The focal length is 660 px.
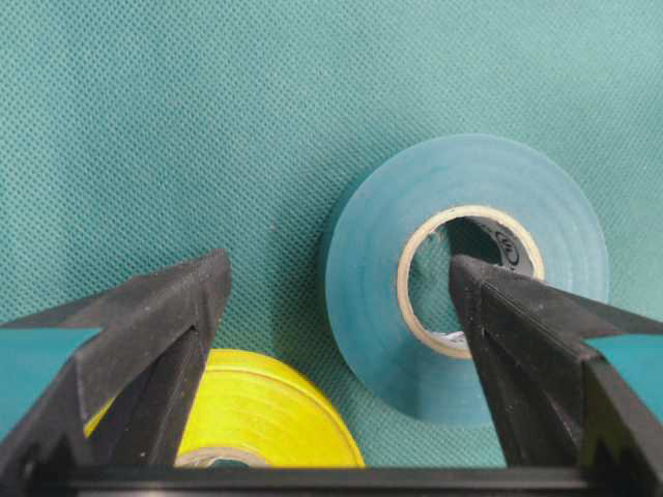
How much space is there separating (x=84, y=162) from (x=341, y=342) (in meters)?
0.075

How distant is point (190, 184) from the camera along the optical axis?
16.3 centimetres

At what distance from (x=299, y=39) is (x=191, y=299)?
0.239ft

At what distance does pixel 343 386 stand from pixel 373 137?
6.5 cm

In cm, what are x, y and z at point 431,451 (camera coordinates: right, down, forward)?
(3.0, 5.6, 17.6)

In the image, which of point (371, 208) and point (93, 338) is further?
point (371, 208)

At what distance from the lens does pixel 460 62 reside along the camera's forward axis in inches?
6.79

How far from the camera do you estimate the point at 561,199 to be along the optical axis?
15.9cm

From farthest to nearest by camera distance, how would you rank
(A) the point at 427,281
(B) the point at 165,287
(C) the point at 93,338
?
1. (A) the point at 427,281
2. (B) the point at 165,287
3. (C) the point at 93,338

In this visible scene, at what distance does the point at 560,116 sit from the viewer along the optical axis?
0.177 m

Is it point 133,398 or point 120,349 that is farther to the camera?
point 133,398

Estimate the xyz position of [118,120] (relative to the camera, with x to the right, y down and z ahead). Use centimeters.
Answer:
(-4.9, -3.0, 16.0)

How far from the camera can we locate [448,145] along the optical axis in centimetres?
15.4

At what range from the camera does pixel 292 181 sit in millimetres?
167

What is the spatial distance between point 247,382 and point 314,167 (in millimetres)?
56

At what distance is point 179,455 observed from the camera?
0.147m

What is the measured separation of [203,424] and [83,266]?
49mm

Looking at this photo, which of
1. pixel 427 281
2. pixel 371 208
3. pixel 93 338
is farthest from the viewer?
pixel 427 281

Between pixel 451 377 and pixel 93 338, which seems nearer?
pixel 93 338

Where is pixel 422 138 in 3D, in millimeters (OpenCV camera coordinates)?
(27, -28, 172)

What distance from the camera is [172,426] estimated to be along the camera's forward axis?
5.11 inches

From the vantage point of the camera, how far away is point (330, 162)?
0.552 ft

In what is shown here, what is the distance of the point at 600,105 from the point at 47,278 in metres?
0.151
